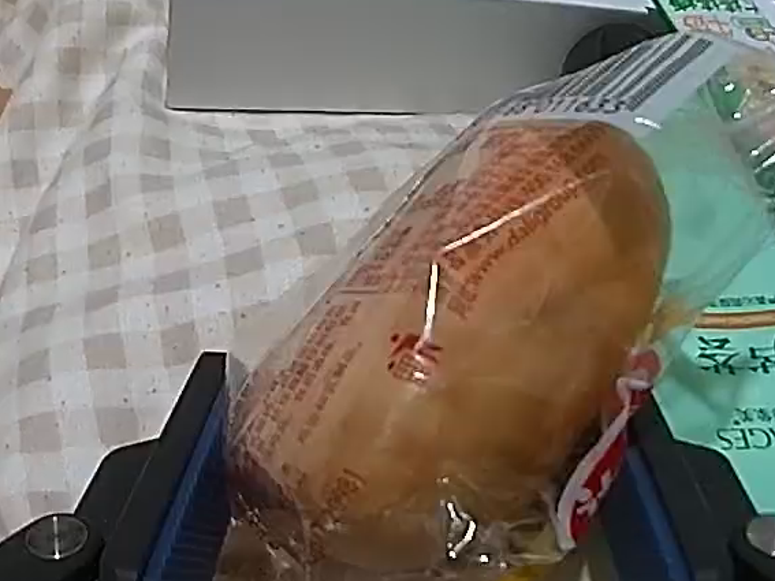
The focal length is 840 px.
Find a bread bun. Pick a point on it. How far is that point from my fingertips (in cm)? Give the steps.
Where the fingertips would meet: pixel (414, 385), depth ≈ 13.1 cm
Bread bun: pixel (446, 382), depth ≈ 8.0 cm
Forward = object depth − fingertip depth = 8.0 − 13.1 = -5.1 cm
Right of the fingertips ≈ 0.3 cm
Down from the fingertips ≈ -1.4 cm
Distance = √(forward² + right² + down²) = √((-5.1)² + 0.3² + (-1.4)²) = 5.3 cm
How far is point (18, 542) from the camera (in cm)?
7.1
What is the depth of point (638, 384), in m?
0.095
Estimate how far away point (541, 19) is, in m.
0.214
